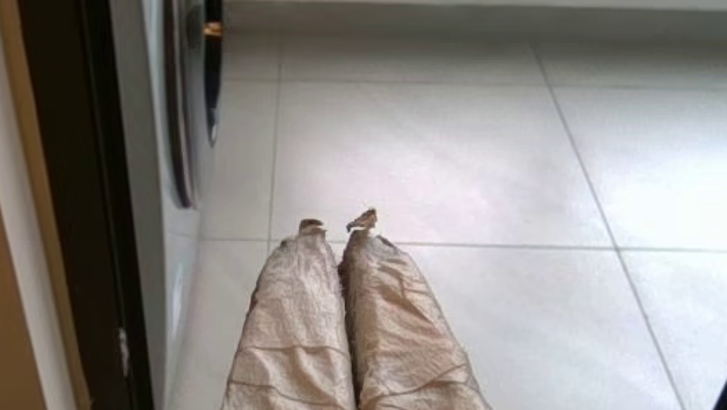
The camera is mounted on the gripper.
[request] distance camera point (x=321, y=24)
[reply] 2.28 m
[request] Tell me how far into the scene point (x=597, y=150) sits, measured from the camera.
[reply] 1.86 m
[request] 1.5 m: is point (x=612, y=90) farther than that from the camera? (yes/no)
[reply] Yes
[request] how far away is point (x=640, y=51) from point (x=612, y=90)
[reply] 0.19 m
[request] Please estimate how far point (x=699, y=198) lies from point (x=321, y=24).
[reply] 1.00 m
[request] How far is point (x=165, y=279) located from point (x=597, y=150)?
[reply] 1.08 m
